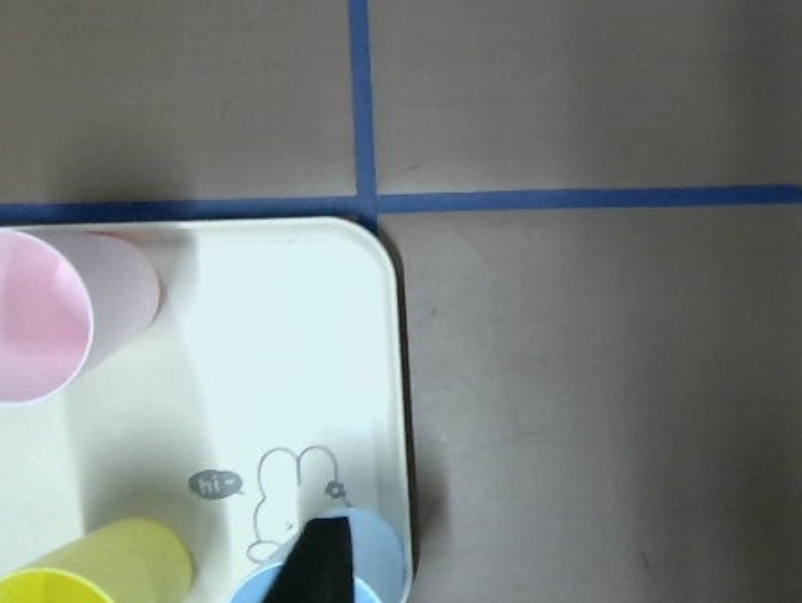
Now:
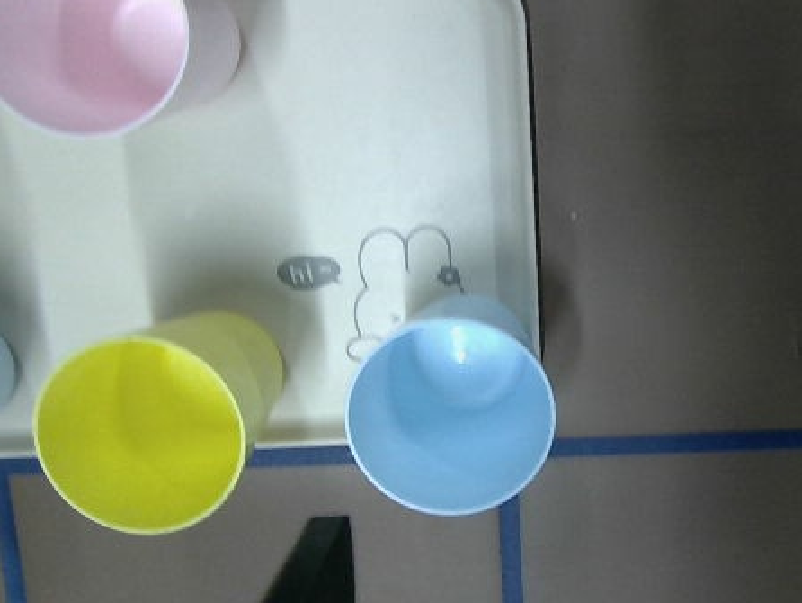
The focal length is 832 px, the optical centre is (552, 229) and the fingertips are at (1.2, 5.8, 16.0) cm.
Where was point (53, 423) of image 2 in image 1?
out of view
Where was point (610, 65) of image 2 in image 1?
[472, 312]
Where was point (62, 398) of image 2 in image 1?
out of view
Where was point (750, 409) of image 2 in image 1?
out of view
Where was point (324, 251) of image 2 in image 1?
[229, 466]
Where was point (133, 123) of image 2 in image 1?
[61, 385]
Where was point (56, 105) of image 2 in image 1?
[0, 364]
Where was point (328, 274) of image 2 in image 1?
[232, 486]
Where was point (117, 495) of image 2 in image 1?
out of view
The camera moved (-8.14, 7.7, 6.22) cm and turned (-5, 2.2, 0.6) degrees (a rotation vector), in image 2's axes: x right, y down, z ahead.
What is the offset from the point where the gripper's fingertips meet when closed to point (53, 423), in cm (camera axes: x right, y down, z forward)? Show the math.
Match in image 1: out of view, so can't triangulate
Depth ≈ 30.7 cm
Right of the camera = (x - centre x) * depth / focal length = (53 - 552) * 30.7 / 832 = -18.4 cm
Down from the camera = (y - centre y) * depth / focal length = (423 - 229) * 30.7 / 832 = 7.2 cm
Offset = (right, down, depth) - fingertips = (-18.4, 7.2, 30.7) - (1.2, 5.8, 16.0) = (-19.6, 1.4, 14.7) cm
Between the fingers? no
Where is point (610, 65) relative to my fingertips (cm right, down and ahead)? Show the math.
Match in image 1: (472, 312)
Lens distortion: small
With the camera's turn undone = (472, 312) rotated by (5, -2.2, -0.6) degrees = (441, 240)
Disparity in y = 240 - 65 = 175 px
Pixels from centre = 240 - 229 = 11 px
Depth = (focal length * move down - pixels from centre * move ahead) / disparity = (832 * 7.7 - 11 * 6.22) / 175 = (6406.4 - 68.42) / 175 = 6337.98 / 175 = 36.2 cm
Right of the camera = (x - centre x) * depth / focal length = (610 - 552) * 36.2 / 832 = 2.5 cm
Down from the camera = (y - centre y) * depth / focal length = (65 - 229) * 36.2 / 832 = -7.1 cm
Offset = (right, down, depth) - fingertips = (2.5, -7.1, 36.2) - (1.2, 5.8, 16.0) = (1.3, -12.9, 20.2) cm
Between the fingers? no
